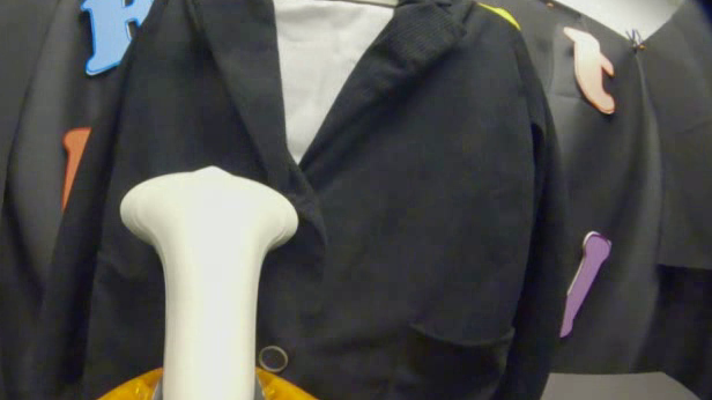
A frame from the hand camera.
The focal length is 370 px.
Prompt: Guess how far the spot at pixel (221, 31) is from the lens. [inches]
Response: 10.4 in

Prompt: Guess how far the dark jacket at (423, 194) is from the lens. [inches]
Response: 10.7 in

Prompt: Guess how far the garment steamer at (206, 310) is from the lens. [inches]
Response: 4.5 in

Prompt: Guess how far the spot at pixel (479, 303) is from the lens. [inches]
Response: 10.2 in

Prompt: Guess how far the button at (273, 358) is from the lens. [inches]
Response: 9.0 in

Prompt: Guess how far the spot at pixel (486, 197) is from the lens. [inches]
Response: 11.0 in

